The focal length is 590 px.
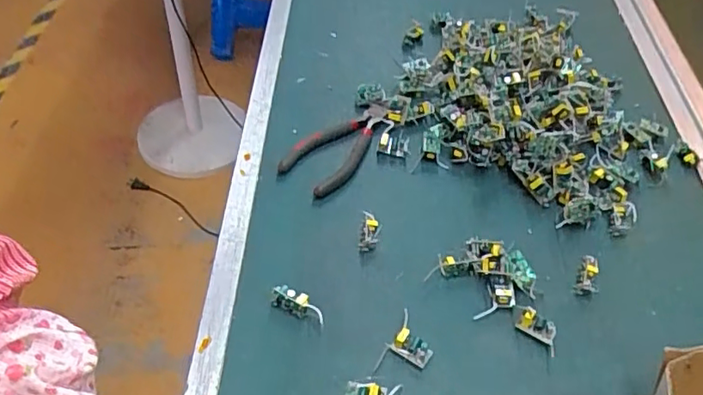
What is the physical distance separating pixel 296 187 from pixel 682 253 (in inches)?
11.65

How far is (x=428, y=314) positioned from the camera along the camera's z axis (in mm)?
396

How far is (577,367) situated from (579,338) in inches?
0.84

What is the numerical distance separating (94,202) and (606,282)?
127.1cm

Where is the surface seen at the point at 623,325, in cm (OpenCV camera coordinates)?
(18.6, 8.7, 40.4)

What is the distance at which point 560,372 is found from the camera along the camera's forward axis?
0.378m

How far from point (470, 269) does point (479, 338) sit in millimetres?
49

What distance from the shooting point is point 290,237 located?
42.6 centimetres

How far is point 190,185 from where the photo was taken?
1.379m

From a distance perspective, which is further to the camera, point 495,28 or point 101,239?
point 101,239

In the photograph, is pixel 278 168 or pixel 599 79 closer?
pixel 278 168

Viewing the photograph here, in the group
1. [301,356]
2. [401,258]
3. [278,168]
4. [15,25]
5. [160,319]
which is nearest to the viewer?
[301,356]

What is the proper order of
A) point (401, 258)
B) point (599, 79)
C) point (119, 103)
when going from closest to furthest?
1. point (401, 258)
2. point (599, 79)
3. point (119, 103)

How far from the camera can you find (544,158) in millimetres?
464

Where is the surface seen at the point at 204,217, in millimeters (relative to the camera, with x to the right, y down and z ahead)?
(-340, 47, 1361)

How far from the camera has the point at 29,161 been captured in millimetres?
1525

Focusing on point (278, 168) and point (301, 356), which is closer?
point (301, 356)

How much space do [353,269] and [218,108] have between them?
1.152 metres

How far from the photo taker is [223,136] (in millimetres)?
1435

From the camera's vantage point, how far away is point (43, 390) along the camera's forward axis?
0.278 metres

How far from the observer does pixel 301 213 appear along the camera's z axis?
1.438 feet

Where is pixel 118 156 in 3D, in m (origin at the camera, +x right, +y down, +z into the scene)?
(-0.590, -0.103, 1.492)

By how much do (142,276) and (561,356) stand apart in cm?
103.6
